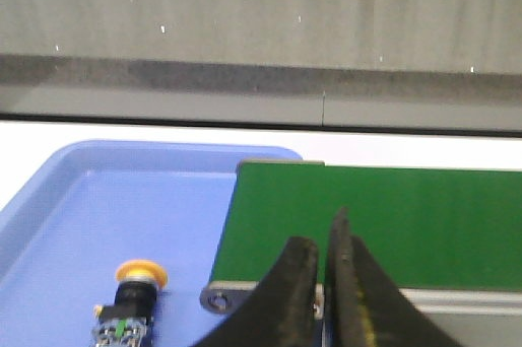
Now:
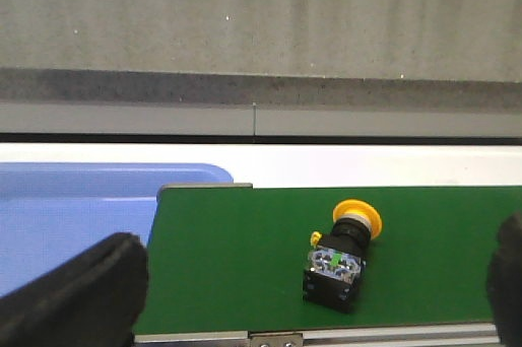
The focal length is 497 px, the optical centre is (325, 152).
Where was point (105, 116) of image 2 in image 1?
[186, 104]
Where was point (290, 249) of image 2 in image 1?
[362, 218]
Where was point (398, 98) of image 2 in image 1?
[467, 92]
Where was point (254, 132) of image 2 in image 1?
[322, 120]
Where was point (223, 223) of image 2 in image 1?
[297, 193]
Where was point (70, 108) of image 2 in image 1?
[156, 96]
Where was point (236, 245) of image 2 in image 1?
[309, 212]
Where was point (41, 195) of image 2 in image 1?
[129, 171]
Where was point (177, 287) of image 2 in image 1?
[255, 244]
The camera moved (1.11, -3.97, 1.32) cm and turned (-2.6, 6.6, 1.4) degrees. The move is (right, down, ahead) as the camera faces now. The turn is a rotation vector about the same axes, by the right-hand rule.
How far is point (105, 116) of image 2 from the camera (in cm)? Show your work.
In image 1: (186, 104)
Lens distortion: small
Without the rotation = (186, 104) rotated by (2.6, -6.6, -1.4) degrees = (119, 83)
Disparity in y = 83 − 116 = -33 px
Pixels from centre = 83 − 152 = -69 px
Depth = (focal length × move down − pixels from centre × move ahead) / disparity = (497 × (-3.97) − (-69) × 1.32) / (-33) = (-1973.09 − (-91.08)) / (-33) = -1882.01 / (-33) = 57.0 cm
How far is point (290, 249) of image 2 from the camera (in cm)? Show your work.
In image 1: (362, 218)
Lens distortion: small
Without the rotation = (362, 218) rotated by (2.6, -6.6, -1.4) degrees = (306, 195)
Disparity in y = 195 − 249 = -54 px
Pixels from centre = 195 − 152 = 43 px
Depth = (focal length × move down − pixels from centre × move ahead) / disparity = (497 × (-3.97) − 43 × 1.32) / (-54) = (-1973.09 − 56.76) / (-54) = -2029.85 / (-54) = 37.6 cm
